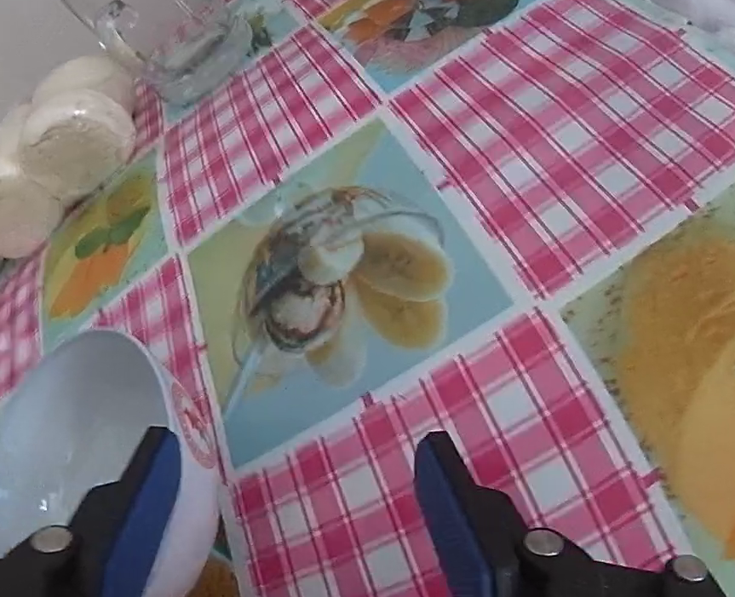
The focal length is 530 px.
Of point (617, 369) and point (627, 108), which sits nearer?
point (617, 369)

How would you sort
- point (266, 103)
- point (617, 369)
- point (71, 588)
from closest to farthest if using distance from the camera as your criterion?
point (71, 588)
point (617, 369)
point (266, 103)

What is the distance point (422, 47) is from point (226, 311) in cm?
15.6

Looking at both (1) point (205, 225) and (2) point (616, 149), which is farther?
(1) point (205, 225)

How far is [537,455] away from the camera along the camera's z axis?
13.5 cm

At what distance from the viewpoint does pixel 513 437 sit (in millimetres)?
140

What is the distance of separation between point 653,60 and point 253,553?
9.30 inches

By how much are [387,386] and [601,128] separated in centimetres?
12.0

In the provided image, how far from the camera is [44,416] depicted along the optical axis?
0.172 metres

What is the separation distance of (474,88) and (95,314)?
22.5 centimetres

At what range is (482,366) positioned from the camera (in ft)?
0.506

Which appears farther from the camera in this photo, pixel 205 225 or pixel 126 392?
pixel 205 225

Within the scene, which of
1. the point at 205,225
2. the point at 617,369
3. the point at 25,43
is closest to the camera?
the point at 617,369

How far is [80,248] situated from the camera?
0.298 m

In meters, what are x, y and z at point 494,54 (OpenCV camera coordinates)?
(0.059, -0.107, 0.211)

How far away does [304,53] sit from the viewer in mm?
279

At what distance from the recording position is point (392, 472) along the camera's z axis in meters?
0.152

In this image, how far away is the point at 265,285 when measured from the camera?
0.691 feet

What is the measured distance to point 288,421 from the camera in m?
0.176

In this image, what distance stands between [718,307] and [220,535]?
0.584 feet

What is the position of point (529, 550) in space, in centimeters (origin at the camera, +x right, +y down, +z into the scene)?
(2.7, 3.9, 7.3)

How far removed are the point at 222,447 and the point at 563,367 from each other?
12.3cm

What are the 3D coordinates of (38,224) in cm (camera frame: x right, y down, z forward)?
(-23.5, -5.5, 32.1)
